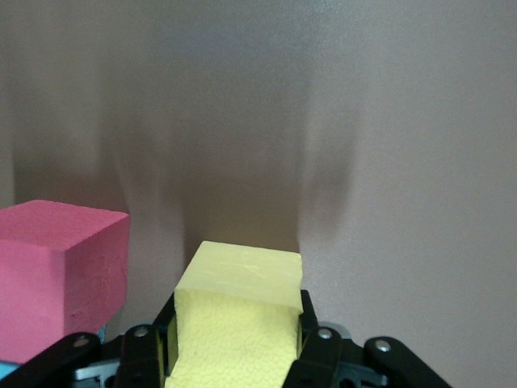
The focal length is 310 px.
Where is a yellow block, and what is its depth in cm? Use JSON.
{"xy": [237, 301], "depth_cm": 12.9}
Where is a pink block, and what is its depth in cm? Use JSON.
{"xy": [63, 252], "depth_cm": 13.1}
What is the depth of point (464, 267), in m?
0.186
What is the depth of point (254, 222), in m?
0.186
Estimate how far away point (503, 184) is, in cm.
17.6
